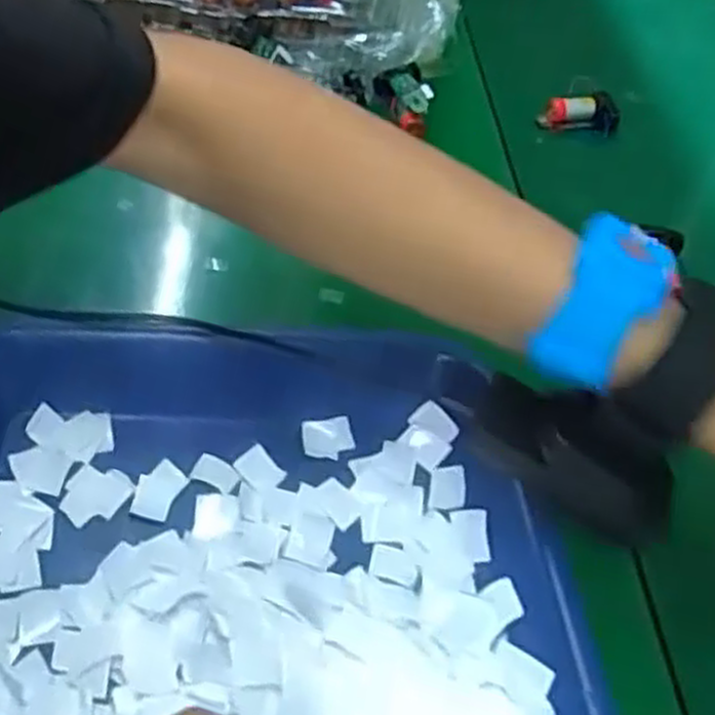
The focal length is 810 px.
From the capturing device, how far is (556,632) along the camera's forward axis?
0.320m

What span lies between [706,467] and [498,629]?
0.137 metres

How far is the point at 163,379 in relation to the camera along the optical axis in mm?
365

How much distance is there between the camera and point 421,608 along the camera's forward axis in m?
0.336

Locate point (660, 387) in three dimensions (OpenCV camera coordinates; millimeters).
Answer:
(92, 7, 276)

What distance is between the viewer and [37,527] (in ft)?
1.069

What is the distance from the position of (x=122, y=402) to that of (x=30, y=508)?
5.9 cm

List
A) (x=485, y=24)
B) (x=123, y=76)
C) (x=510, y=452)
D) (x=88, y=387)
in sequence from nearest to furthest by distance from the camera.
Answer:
1. (x=123, y=76)
2. (x=510, y=452)
3. (x=88, y=387)
4. (x=485, y=24)

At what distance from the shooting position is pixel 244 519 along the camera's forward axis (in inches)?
13.60

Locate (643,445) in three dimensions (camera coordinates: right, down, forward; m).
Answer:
(0.089, 0.026, 0.285)

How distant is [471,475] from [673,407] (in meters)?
0.117

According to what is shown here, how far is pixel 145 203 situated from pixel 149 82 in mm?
199

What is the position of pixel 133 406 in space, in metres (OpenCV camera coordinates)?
(-0.101, 0.022, 0.363)

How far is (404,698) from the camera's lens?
0.308m

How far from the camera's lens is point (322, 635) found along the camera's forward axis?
1.037 ft

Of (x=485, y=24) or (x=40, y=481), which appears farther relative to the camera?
(x=485, y=24)

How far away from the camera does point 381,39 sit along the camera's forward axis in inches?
20.34

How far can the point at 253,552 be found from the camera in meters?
0.337

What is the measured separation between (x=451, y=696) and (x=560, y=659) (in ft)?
0.129

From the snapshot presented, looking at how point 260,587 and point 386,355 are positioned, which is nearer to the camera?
point 260,587

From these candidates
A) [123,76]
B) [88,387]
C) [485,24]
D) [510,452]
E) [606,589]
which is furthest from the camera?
[485,24]

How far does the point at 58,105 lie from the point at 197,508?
0.172 m

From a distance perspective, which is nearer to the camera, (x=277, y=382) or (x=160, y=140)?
(x=160, y=140)
